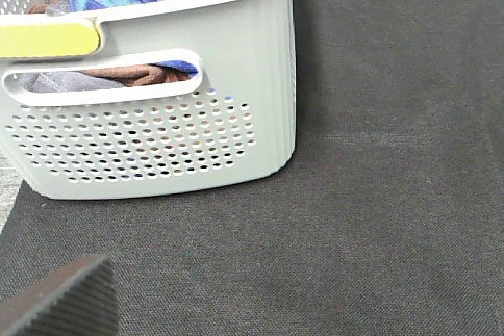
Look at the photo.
Could you estimate how far the white perforated laundry basket located at (169, 130) is from the camera? No need to be exact. Use a full sentence. -> The distance from the camera to the white perforated laundry basket located at (169, 130) is 373 millimeters.
How far is the white perforated laundry basket located at (169, 130) displaced sideways from the gripper fingers? No need to be exact. Use a full sentence. -> The left-right offset of the white perforated laundry basket located at (169, 130) with respect to the end effector is 107 millimeters to the left.
Which horizontal and vertical shift centers the end effector on the yellow-green handle grip located at (43, 39)? No need to be exact. Use a full sentence. -> In the plane normal to the approach direction, the tool must move to align with the yellow-green handle grip located at (43, 39) by 152 millimeters to the left and 32 millimeters up.
Along the approach direction, how far is the yellow-green handle grip located at (43, 39) past the fingertips? No need to be exact. Use a full sentence. -> The approach-axis offset between the TCP and the yellow-green handle grip located at (43, 39) is 194 millimeters.
